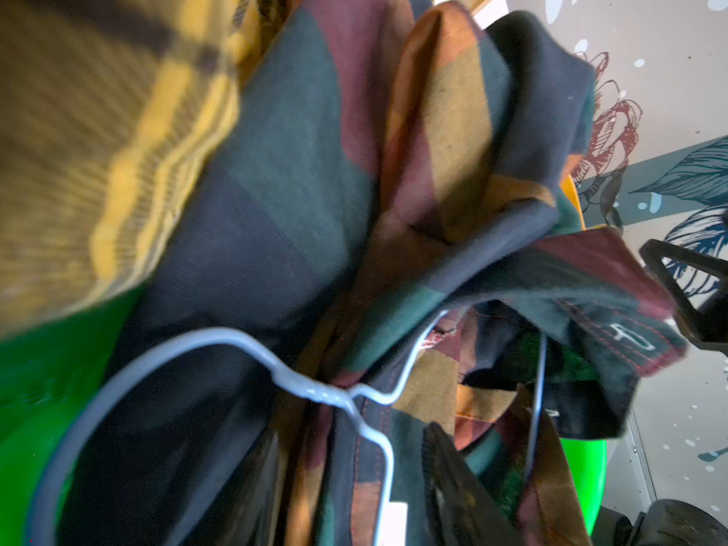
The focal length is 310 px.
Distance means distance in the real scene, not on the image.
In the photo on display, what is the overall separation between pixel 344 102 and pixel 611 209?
59.8cm

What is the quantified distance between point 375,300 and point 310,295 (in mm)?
27

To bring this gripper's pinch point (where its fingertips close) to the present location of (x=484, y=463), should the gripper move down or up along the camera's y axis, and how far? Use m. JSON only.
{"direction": "down", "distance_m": 0.053}

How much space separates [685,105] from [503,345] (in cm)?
49.1

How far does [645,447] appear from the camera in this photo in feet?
1.941

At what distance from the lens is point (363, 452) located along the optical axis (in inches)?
4.66

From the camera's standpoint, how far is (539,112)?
12.1cm

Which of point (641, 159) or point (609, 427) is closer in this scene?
point (609, 427)

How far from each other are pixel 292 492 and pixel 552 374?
158 mm

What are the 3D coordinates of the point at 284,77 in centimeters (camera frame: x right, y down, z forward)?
(-2.2, -5.0, 8.2)

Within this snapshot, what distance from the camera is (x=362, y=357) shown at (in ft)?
0.376

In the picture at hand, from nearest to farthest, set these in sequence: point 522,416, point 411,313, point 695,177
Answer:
point 411,313 → point 522,416 → point 695,177

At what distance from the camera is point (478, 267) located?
0.114 m

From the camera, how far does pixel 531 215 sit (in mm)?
114

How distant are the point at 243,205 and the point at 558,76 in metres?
0.135

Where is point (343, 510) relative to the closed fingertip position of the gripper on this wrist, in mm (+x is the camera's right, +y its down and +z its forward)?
(-2, 33, 18)

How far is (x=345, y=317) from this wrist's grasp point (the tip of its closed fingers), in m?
0.045

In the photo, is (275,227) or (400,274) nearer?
(275,227)

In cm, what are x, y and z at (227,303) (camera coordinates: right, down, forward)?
(-3.9, 0.8, 8.6)

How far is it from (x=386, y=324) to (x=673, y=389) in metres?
0.675

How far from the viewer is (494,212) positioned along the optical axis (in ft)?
0.394

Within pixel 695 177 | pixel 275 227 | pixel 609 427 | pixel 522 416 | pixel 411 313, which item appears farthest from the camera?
pixel 695 177

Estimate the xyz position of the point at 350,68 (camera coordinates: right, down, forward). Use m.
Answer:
(-0.005, -0.065, 0.102)

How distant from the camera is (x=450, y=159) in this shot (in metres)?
0.115

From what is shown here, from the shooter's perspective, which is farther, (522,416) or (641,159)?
(641,159)

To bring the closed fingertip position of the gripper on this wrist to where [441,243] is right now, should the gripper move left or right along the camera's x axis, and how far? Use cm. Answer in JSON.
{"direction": "right", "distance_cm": 3.7}

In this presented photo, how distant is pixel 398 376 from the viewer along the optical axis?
0.125 metres
